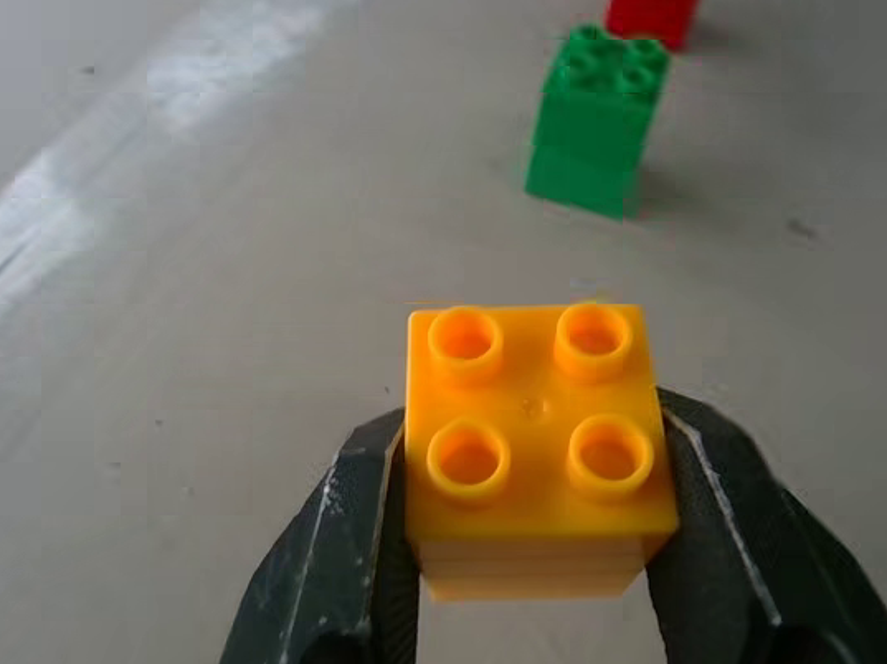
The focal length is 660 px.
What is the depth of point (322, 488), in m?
0.074
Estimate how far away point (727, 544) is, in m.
0.065
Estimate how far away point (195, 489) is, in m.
0.149
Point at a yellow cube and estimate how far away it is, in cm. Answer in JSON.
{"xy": [534, 445], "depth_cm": 8.3}
